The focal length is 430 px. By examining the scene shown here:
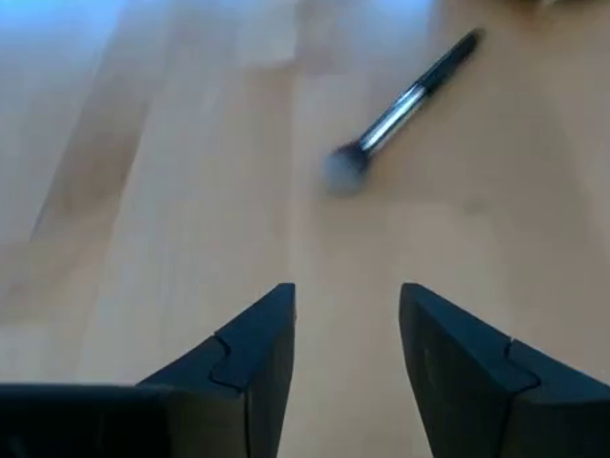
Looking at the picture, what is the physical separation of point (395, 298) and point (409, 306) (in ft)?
0.308

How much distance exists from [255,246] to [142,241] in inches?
2.40

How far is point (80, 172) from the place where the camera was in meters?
0.256

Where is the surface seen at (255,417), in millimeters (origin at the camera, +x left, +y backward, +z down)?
(7, -64, 28)

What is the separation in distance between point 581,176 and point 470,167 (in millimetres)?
51

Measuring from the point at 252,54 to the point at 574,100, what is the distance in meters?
0.196

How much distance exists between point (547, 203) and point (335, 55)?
0.515 ft

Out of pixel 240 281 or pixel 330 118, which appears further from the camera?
pixel 330 118

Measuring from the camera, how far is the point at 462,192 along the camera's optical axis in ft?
0.690

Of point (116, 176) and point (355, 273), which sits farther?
point (116, 176)

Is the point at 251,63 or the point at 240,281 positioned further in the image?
the point at 251,63

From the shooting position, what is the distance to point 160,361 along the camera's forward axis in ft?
0.618

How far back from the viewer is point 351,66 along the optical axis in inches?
10.61

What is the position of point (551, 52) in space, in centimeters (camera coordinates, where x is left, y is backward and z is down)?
(-14.6, -25.2, -10.4)

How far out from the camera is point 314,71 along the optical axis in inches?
10.72

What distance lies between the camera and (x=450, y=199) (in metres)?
0.209

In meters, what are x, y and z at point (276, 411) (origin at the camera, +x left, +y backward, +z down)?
(0.005, -0.081, 0.034)

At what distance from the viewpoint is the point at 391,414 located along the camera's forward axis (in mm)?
164

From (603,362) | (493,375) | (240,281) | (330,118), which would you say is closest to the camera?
(493,375)

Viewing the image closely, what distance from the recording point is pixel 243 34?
30.3 centimetres

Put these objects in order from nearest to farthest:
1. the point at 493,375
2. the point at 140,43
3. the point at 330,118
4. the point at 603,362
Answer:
the point at 493,375 → the point at 603,362 → the point at 330,118 → the point at 140,43

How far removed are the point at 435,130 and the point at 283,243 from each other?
0.341ft

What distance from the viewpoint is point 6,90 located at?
1.018 ft
